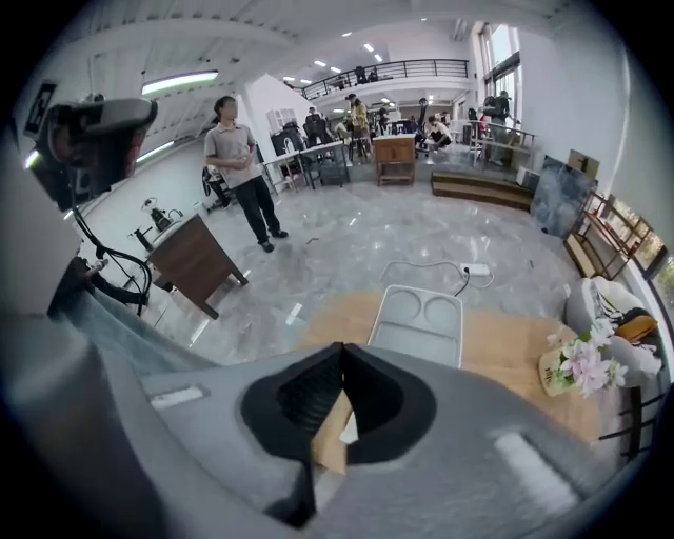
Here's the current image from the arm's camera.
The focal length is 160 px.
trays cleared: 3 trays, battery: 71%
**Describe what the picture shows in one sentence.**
A fisheye view from a gripper over a wooden table with a grey divided tray and pink flowers, in a bright, open workspace with a shiny floor and several people around.

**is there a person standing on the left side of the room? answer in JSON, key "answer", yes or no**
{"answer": "yes"}

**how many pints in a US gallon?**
8 pints

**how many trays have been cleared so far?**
3 trays have been cleared so far.

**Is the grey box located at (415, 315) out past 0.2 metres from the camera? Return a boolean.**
true

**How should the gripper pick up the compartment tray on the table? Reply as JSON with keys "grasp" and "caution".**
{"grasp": "pinch the rim at the middle of one side", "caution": "keep it level and lift slowly so it doesn't tip"}

